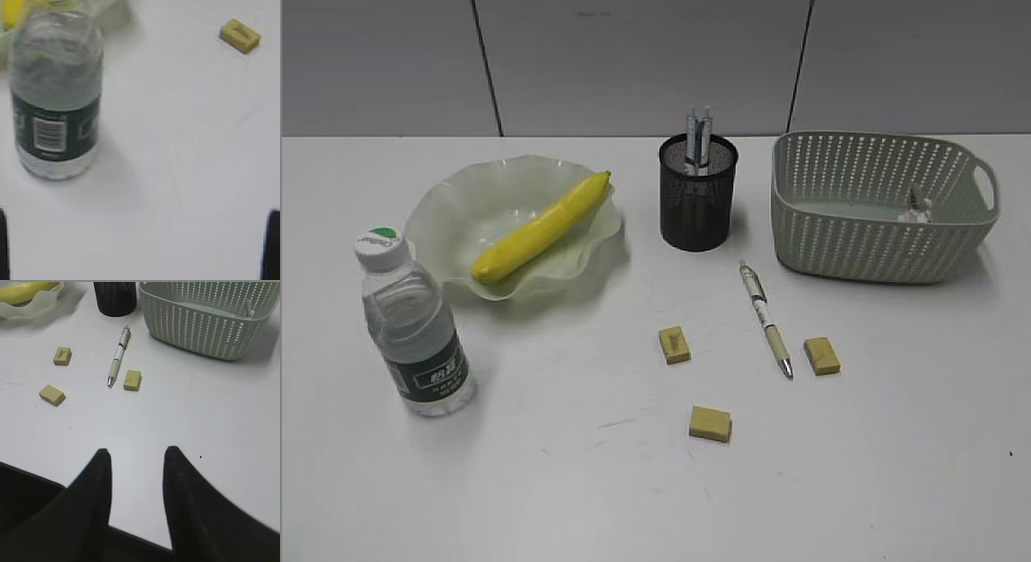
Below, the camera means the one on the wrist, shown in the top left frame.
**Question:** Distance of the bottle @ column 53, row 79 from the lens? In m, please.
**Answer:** 0.342

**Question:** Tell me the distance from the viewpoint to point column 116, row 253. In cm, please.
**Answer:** 39.0

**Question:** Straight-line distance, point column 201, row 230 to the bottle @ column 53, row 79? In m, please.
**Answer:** 0.149

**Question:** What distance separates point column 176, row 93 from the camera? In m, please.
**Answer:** 0.485

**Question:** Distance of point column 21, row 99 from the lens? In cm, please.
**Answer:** 36.0

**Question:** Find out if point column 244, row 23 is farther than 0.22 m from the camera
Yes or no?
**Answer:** yes

